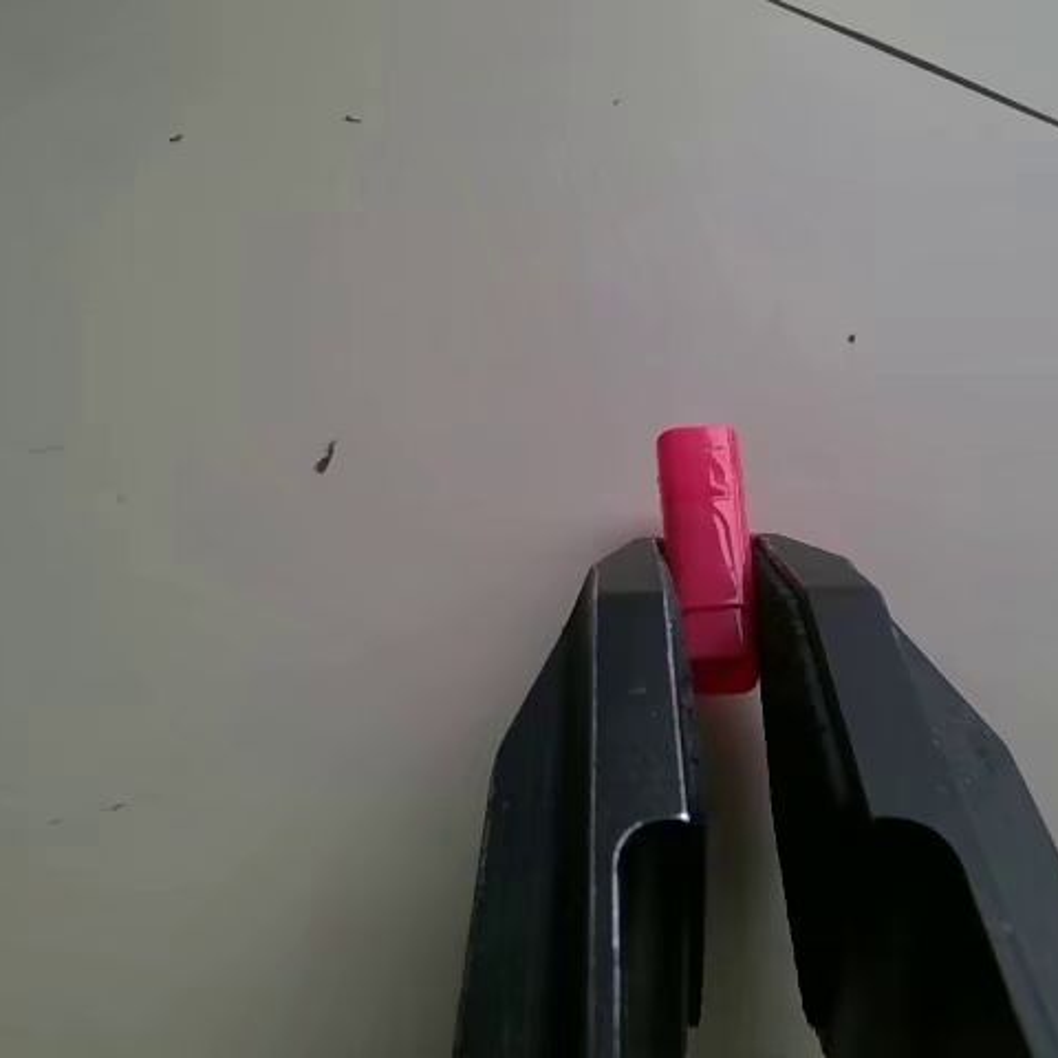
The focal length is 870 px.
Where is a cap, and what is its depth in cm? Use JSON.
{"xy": [704, 536], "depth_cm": 9.6}
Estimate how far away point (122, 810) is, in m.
0.099
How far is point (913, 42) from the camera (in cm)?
18.8
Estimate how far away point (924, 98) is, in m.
0.180
